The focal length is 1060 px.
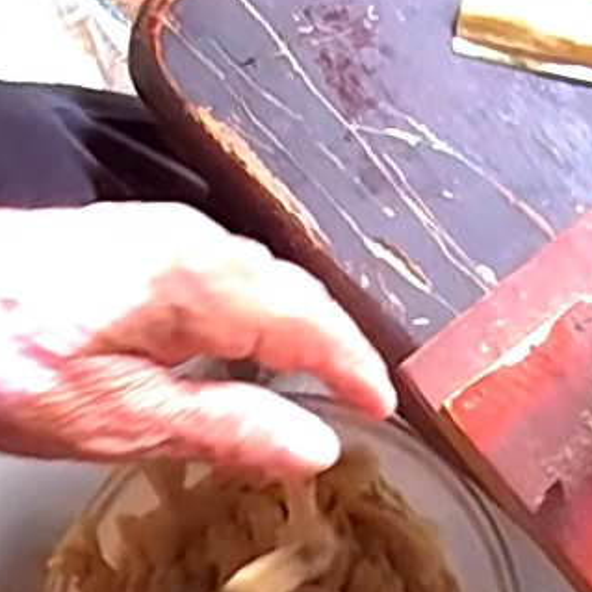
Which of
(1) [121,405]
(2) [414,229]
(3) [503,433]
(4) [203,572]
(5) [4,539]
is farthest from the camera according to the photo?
(5) [4,539]

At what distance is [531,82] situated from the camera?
40.6 centimetres

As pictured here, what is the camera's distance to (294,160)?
1.293 feet

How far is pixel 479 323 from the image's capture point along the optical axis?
0.36m

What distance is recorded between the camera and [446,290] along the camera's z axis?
0.38 metres

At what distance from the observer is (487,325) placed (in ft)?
1.17

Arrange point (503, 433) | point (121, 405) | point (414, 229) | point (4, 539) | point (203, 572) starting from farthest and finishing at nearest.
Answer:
1. point (4, 539)
2. point (203, 572)
3. point (414, 229)
4. point (503, 433)
5. point (121, 405)

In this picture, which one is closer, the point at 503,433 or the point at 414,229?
the point at 503,433

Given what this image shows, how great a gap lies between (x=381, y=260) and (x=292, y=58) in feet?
0.30

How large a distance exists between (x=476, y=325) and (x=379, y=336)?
0.115 feet

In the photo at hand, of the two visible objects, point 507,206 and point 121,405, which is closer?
point 121,405

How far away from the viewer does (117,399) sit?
0.800 ft

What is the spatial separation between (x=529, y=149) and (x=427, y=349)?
9.5 cm

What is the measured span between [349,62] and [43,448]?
8.73 inches

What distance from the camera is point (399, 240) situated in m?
0.38

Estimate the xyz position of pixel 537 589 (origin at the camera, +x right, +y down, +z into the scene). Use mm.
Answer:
(167, 201, 742)

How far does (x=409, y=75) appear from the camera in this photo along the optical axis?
16.10 inches

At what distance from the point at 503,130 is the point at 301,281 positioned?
0.476ft

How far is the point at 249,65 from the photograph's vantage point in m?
0.41

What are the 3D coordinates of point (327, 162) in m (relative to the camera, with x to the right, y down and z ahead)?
(0.012, -0.050, 0.393)

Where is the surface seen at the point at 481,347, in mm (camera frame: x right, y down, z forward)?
(62, 17, 355)

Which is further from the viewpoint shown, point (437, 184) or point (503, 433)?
point (437, 184)

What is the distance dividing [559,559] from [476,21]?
207 millimetres
